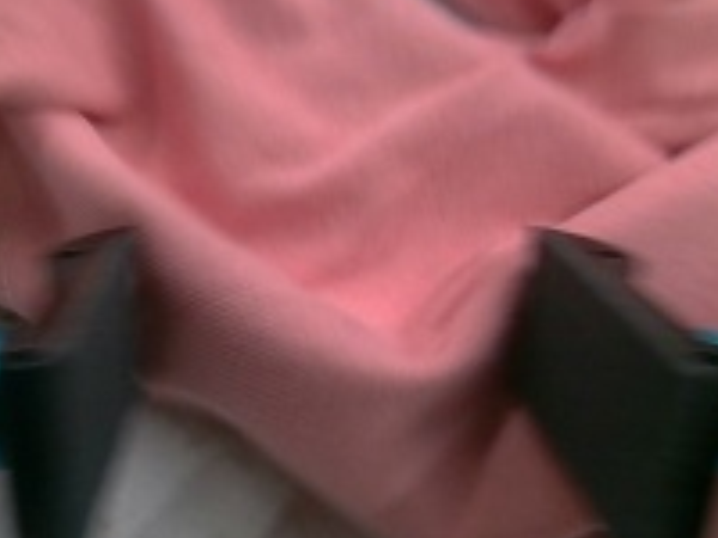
Query: What's the length of the vector from the surface at column 202, row 407 to the surface at column 127, row 84, in m? Leave out the unit.
Result: 0.052
Query: Which of the surface at column 389, row 130 or the surface at column 658, row 396 is the shorter distance from the camera?
Result: surface at column 658, row 396
Query: Camera distance of the surface at column 210, row 256, in m? Leave out the unit.
Result: 0.097
Query: So is the surface at column 127, row 84 further from the camera than 0.3 m, would you say? Return a boolean.
Result: False
Query: I'd like the distance from the camera to the surface at column 202, row 407. Give it in m. Leave out the unit.
Result: 0.113
Query: As seen in the photo, which lies farther from the camera: the surface at column 271, row 403 or the surface at column 551, row 184?
Result: surface at column 551, row 184
Query: Estimate the distance that separates the surface at column 551, row 184 and the surface at column 389, row 130. Give it in m. Leave out the unit.
Result: 0.030
